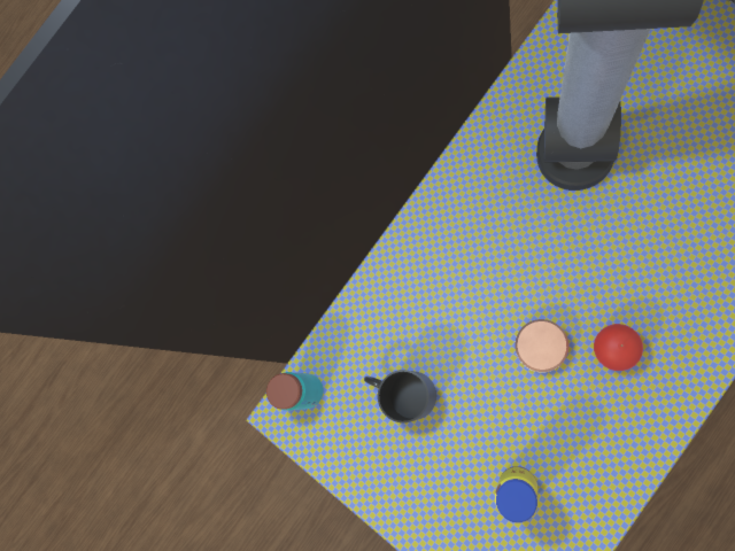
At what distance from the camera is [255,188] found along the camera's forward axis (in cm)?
113.8

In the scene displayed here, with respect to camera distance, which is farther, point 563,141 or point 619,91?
point 563,141

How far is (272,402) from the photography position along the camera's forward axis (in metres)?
0.992

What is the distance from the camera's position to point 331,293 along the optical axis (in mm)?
1774

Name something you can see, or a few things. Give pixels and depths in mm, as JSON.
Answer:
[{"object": "jar", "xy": [294, 390], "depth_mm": 986}, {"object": "can", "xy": [541, 346], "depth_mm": 984}, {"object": "mug", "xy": [404, 395], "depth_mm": 1055}]

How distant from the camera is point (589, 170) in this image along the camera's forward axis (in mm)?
1014

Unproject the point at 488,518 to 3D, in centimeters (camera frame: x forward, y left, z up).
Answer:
(99.1, -19.5, -39.1)

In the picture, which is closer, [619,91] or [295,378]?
[619,91]

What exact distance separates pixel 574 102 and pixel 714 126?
41.8 centimetres

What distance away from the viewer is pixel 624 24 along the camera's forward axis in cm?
50.5

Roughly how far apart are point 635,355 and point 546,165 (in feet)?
1.124

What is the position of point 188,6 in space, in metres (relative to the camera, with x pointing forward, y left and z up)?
(0.777, 0.217, 0.328)

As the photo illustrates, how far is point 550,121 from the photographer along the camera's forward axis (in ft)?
3.013

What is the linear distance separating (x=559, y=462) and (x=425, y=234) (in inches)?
17.35

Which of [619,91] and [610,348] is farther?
[610,348]

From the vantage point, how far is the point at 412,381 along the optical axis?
105.6 centimetres

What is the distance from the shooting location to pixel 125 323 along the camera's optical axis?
3.501 ft

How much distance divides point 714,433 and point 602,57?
1452mm
